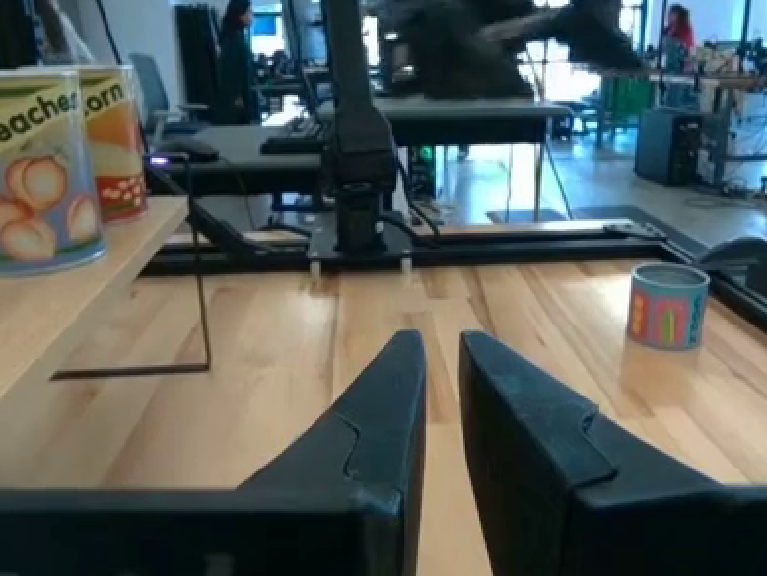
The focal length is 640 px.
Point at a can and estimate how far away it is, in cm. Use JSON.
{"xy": [12, 121], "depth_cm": 29.9}
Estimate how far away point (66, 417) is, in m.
0.464
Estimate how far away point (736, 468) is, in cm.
39.0
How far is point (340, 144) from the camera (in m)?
0.727
